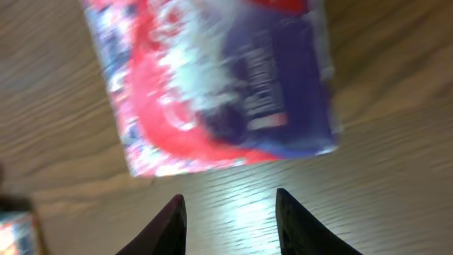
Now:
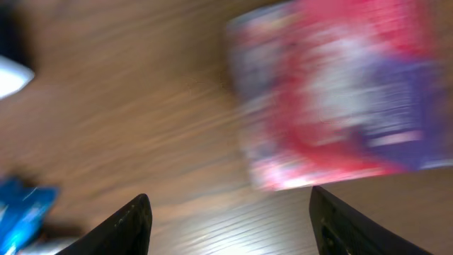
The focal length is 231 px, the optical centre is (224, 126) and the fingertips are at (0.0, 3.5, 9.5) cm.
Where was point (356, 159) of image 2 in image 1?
[218, 148]
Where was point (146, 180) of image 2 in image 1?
[70, 159]
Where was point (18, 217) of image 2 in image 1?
out of view
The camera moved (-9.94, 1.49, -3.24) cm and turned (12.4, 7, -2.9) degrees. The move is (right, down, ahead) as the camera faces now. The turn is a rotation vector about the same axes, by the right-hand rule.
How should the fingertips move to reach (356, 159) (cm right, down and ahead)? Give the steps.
Same point in image 1: (218, 148)
Lens distortion: small
Without the rotation = (218, 148) rotated by (-12.4, -7, 2.9) degrees = (186, 200)
Disparity in x = 186 - 356 = -170 px
Pixels from centre = 186 - 224 = -38 px
Depth = (focal length × move right - pixels from centre × move ahead) / disparity = (231 × (-9.94) - (-38) × (-3.24)) / (-170) = (-2296.14 - 123.12) / (-170) = -2419.26 / (-170) = 14.2 cm
Right of the camera = (x - centre x) × depth / focal length = (356 - 224) × 14.2 / 231 = 8.1 cm
Down from the camera = (y - centre y) × depth / focal length = (159 - 126) × 14.2 / 231 = 2.0 cm
Offset = (right, down, depth) - fingertips = (8.1, 2.0, 14.2) - (0.0, 3.5, 9.5) = (8.1, -1.5, 4.7) cm
Would the fingertips close on that exact spot? no
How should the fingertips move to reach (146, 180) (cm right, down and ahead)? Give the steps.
Same point in image 1: (70, 159)
Lens distortion: small
Without the rotation = (70, 159) rotated by (-12.4, -7, 2.9) degrees = (11, 209)
Disparity in x = 11 - 146 = -135 px
Pixels from centre = 11 - 224 = -213 px
Depth = (focal length × move right - pixels from centre × move ahead) / disparity = (231 × (-9.94) - (-213) × (-3.24)) / (-135) = (-2296.14 - 690.12) / (-135) = -2986.26 / (-135) = 22.1 cm
Right of the camera = (x - centre x) × depth / focal length = (146 - 224) × 22.1 / 231 = -7.5 cm
Down from the camera = (y - centre y) × depth / focal length = (180 - 126) × 22.1 / 231 = 5.2 cm
Offset = (right, down, depth) - fingertips = (-7.5, 5.2, 22.1) - (0.0, 3.5, 9.5) = (-7.5, 1.7, 12.6) cm
Would the fingertips close on that exact spot? no
